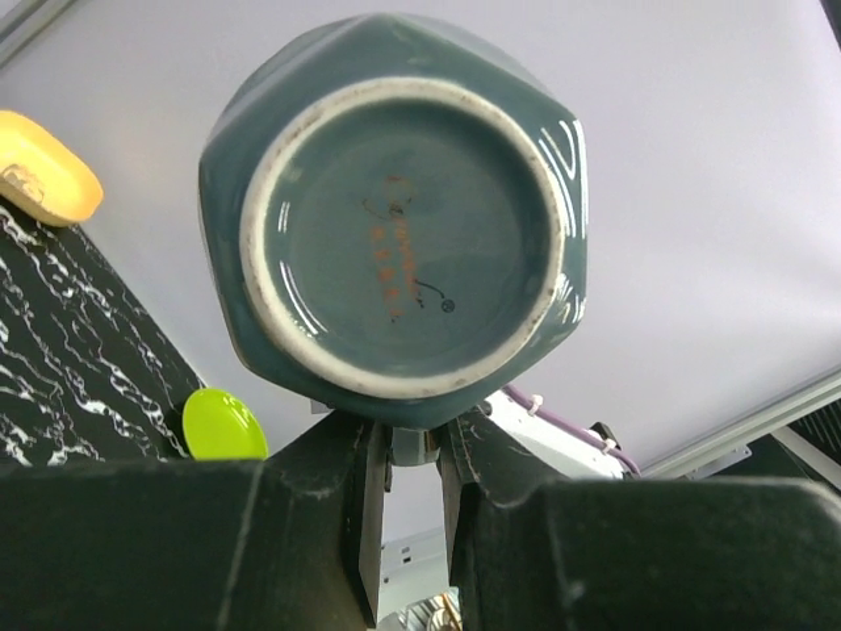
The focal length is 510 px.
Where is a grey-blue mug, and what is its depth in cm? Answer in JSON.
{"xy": [392, 176], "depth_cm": 8.1}
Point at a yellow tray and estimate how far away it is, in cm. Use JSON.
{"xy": [45, 178], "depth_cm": 65.2}
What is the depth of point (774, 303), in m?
0.724
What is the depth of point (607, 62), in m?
0.650
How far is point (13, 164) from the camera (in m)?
0.620
